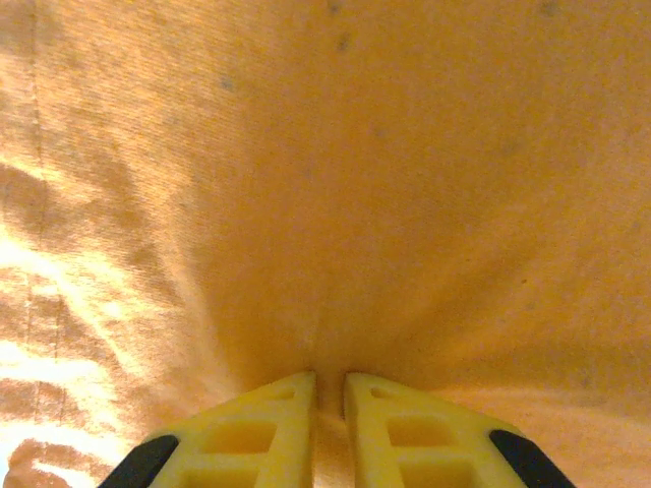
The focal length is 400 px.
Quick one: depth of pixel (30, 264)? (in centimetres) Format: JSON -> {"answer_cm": 8.7}
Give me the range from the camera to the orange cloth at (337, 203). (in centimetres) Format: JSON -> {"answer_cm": 7.3}
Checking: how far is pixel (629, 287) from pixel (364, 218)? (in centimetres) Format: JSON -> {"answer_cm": 4.9}
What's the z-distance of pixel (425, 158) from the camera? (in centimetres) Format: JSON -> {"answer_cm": 6.7}
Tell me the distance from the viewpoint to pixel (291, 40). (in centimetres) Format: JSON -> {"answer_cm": 6.4}
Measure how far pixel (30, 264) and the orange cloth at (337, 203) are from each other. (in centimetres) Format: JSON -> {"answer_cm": 7.0}
